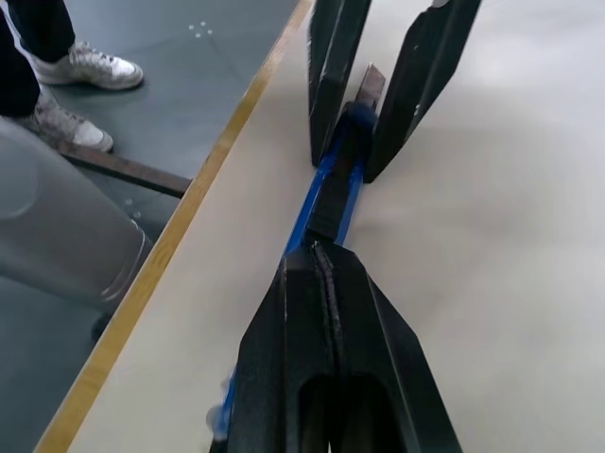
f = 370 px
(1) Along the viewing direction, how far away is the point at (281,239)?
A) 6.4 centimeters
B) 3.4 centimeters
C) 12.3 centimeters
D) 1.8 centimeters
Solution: C
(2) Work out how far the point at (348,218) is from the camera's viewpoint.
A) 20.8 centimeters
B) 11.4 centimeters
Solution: B
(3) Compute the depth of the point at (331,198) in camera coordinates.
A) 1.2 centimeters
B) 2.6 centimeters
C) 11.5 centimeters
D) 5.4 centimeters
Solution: C
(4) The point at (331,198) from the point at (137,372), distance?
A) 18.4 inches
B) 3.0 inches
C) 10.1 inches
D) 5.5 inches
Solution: B
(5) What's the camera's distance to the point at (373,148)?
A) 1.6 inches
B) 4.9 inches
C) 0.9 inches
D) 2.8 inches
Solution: B
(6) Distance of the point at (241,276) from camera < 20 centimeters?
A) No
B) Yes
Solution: B
